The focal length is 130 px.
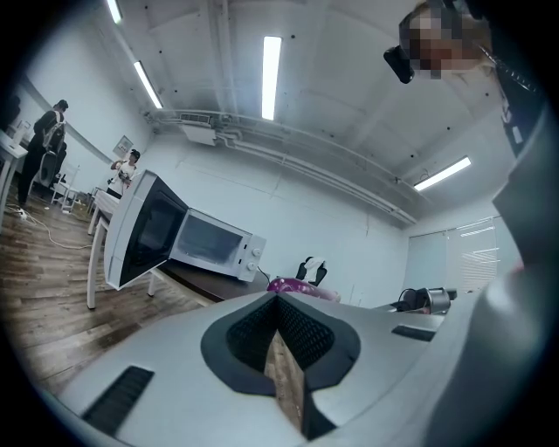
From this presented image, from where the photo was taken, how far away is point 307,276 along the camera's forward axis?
6.805ft

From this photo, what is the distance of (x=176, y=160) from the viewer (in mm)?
2765

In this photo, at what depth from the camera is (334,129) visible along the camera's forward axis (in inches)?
94.48

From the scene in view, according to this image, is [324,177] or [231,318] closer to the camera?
[231,318]

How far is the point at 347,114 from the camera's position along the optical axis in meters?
1.973

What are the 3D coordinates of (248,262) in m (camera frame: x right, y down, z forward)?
(-0.153, 0.192, 0.630)

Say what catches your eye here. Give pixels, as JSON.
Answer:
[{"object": "eggplant", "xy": [293, 285]}]

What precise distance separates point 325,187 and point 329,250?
1.483 metres

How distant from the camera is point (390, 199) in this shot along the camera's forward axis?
111.99 inches

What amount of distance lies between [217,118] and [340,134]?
2.742 m

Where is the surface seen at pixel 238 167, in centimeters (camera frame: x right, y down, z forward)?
(-95.4, -133.4, 289.1)

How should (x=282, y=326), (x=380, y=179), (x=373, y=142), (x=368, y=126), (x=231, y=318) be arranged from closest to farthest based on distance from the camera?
(x=231, y=318), (x=282, y=326), (x=368, y=126), (x=373, y=142), (x=380, y=179)

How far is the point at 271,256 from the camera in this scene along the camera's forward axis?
2537mm

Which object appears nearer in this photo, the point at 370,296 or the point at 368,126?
the point at 368,126

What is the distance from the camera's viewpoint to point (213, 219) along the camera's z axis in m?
0.563

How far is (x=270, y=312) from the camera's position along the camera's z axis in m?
0.091

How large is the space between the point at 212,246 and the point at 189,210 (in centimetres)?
34.3

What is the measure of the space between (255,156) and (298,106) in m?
1.476
